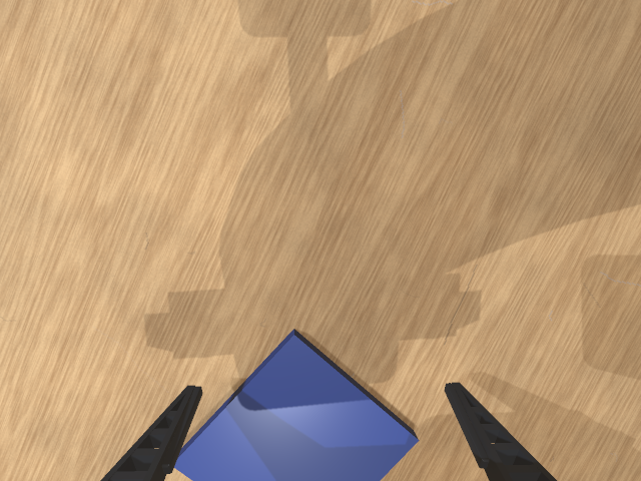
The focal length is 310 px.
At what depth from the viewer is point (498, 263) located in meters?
0.139

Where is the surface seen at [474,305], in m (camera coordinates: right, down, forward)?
(0.070, 0.029, 0.140)

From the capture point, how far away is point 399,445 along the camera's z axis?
138 mm

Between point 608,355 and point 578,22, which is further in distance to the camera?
point 608,355

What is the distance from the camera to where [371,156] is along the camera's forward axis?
12.8 cm

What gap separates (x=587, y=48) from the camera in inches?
5.13

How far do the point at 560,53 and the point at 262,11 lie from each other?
124 millimetres

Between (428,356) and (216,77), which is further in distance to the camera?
(428,356)

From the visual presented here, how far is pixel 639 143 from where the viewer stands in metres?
0.138

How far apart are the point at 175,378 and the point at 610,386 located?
0.207m

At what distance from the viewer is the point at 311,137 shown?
12.5 cm

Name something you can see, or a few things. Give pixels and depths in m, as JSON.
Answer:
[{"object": "tile", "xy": [297, 426], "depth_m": 0.133}]

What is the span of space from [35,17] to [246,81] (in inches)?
3.03

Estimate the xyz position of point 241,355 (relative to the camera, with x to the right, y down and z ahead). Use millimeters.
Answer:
(-34, 50, 133)

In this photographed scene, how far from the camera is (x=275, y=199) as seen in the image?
0.126 m

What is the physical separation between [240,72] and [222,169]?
0.124ft

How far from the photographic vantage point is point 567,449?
15.4 cm
